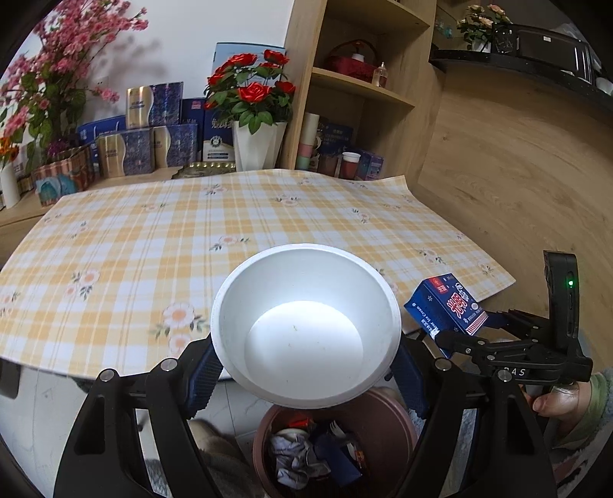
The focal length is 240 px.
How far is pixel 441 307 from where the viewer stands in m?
0.196

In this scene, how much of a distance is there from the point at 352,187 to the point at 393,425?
2.169ft

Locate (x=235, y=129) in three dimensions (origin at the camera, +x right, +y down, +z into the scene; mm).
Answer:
(-208, -374, 612)

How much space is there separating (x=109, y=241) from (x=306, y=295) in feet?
1.261

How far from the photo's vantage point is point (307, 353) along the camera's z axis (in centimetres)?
11.2

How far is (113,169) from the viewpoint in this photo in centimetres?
60.6

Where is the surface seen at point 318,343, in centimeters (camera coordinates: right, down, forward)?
(0.7, 4.6, 11.6)

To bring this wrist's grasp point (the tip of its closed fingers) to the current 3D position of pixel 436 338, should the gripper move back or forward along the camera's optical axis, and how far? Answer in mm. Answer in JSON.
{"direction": "forward", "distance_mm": 59}

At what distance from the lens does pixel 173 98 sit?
0.580 m

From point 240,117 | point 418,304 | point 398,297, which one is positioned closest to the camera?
point 418,304

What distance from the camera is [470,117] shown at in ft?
1.852

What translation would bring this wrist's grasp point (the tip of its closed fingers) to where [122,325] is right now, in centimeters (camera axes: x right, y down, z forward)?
(-20.7, 4.5, 6.9)

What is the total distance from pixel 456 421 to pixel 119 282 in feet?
1.172

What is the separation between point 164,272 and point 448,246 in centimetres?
59.9

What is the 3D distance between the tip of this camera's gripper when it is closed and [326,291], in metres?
0.019

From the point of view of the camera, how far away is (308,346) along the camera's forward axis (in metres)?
0.115

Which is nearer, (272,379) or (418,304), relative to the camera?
(272,379)

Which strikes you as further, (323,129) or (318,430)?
(323,129)

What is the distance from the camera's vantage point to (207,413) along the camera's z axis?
0.518 metres

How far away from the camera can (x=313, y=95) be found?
84.5 centimetres

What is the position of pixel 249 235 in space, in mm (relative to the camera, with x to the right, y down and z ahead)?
(-94, -32, 393)

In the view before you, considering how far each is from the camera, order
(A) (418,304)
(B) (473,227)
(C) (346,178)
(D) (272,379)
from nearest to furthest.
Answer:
1. (D) (272,379)
2. (A) (418,304)
3. (B) (473,227)
4. (C) (346,178)

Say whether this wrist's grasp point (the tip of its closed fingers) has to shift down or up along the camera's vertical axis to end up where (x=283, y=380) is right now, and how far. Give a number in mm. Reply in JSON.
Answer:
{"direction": "down", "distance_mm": 24}

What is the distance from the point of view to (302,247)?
12.6cm

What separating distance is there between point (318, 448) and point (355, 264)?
369mm

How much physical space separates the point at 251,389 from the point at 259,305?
5.1 centimetres
